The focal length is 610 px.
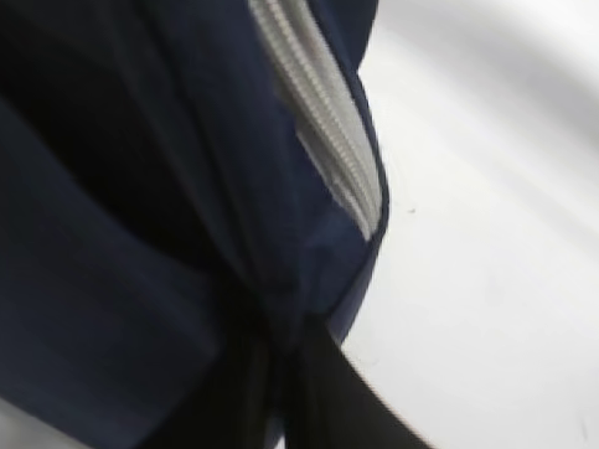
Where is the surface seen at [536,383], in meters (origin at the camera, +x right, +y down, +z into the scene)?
(0.110, 0.074, 0.292)

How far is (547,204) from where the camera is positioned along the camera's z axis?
35.3 centimetres

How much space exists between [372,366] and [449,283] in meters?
0.07

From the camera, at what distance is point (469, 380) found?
0.918 ft

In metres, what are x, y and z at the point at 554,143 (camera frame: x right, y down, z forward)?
(0.154, -0.049, 0.379)

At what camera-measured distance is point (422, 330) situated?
28.4 centimetres

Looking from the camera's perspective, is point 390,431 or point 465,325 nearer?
point 390,431

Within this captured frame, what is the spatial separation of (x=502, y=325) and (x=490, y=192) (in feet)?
0.25

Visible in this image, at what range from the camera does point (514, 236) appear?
0.33 m

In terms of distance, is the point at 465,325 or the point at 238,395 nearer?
the point at 238,395

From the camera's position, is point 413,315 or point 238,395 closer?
point 238,395

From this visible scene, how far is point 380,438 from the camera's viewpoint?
0.08m

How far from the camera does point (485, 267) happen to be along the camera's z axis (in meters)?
0.32

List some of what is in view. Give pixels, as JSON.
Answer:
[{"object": "zipper", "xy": [320, 114]}]

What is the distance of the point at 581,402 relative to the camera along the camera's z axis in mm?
296

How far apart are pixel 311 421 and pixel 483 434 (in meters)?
0.21

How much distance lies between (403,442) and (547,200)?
1.012 ft

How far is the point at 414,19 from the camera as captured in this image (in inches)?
15.54
